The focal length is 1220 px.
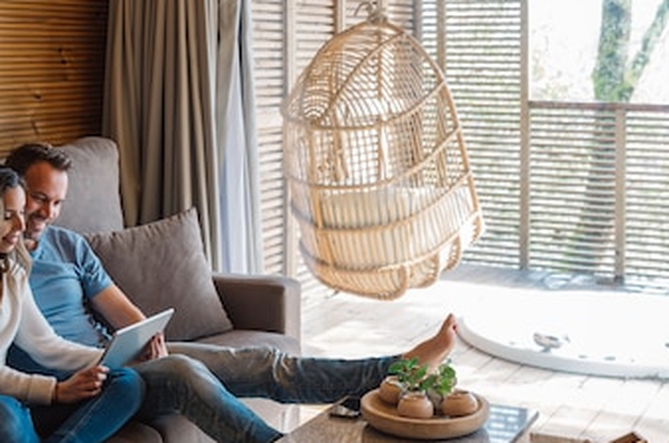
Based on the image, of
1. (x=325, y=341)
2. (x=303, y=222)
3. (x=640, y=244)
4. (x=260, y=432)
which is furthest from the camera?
(x=640, y=244)

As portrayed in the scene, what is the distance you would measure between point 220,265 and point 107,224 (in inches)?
26.8

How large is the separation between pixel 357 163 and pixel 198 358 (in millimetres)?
1661

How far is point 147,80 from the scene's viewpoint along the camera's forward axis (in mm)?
4177

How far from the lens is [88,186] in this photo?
364cm

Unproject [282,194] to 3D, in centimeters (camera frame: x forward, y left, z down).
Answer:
(531, 23, -12)

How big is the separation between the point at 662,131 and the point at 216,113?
3089 millimetres

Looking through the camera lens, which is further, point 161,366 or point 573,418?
point 573,418

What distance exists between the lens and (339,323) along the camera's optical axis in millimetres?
5634

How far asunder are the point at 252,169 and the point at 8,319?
5.51 feet

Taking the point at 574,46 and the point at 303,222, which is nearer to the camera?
the point at 303,222

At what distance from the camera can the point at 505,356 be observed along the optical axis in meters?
5.00

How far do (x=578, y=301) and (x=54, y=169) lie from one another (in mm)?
3579

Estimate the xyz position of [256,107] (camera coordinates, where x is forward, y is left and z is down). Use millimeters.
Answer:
(4692, 299, -433)

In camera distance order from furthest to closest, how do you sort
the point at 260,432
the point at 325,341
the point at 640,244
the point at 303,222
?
the point at 640,244 > the point at 325,341 > the point at 303,222 > the point at 260,432

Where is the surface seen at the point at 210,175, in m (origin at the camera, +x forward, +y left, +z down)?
(4.19, 0.42, -0.16)

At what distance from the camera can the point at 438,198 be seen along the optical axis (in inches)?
176

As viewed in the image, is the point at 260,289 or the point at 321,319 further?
the point at 321,319

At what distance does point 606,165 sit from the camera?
262 inches

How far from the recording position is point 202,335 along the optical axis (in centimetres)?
361

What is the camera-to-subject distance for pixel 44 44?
157 inches

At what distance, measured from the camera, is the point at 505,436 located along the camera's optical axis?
8.90 ft

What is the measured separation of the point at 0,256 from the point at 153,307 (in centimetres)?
72
